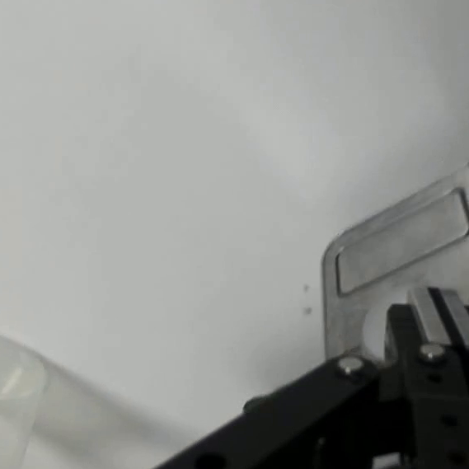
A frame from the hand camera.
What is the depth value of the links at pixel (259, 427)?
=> 10.3 centimeters.
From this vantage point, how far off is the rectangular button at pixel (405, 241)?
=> 22.9 centimeters.
